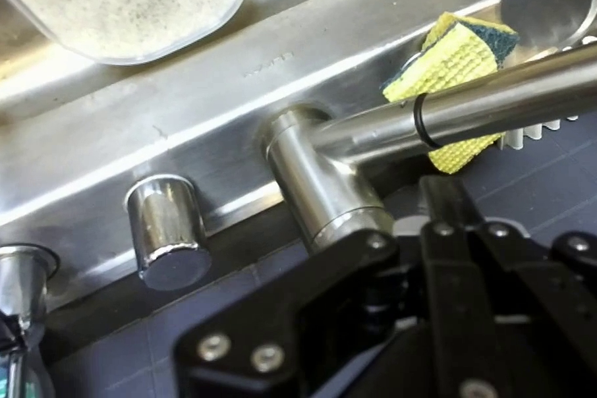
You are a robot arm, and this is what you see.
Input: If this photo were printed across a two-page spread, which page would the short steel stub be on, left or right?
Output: Left
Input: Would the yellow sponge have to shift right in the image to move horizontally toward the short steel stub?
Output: No
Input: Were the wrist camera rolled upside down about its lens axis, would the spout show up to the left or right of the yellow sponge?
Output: Left
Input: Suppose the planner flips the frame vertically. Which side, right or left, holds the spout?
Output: Right
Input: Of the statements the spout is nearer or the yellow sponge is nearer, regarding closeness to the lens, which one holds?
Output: The spout is nearer
